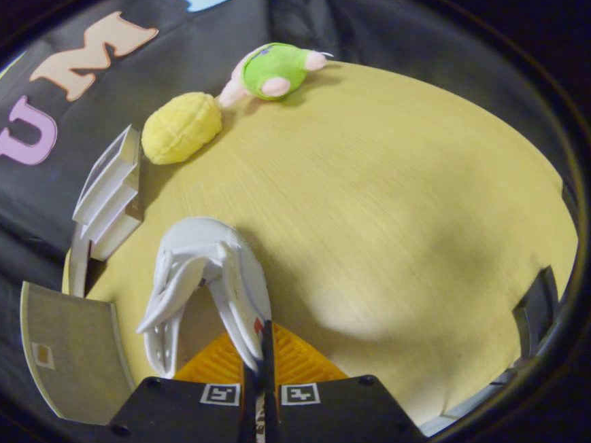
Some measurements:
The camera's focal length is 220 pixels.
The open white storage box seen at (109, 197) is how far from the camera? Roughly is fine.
290 millimetres
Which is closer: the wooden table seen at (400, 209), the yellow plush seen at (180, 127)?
the wooden table
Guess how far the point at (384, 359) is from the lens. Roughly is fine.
120 millimetres
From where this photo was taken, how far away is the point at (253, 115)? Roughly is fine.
381 millimetres
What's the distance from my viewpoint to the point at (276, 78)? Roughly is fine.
279 millimetres
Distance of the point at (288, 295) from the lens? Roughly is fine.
174 millimetres
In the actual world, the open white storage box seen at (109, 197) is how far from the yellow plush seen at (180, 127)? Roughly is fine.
189 millimetres
